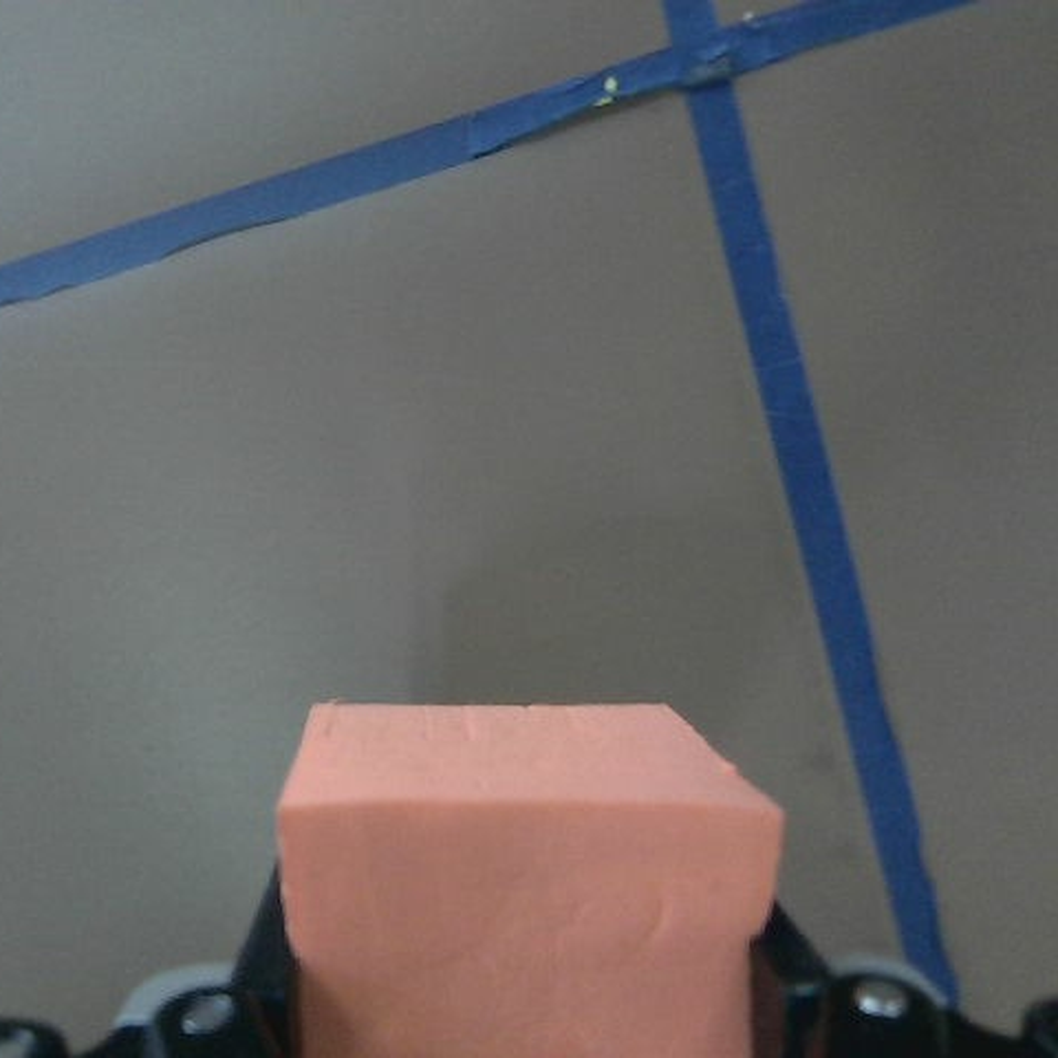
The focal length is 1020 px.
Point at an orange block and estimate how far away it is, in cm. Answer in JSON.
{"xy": [521, 880], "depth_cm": 12.7}
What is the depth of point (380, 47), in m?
0.221
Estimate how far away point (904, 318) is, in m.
0.209
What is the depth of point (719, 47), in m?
0.211
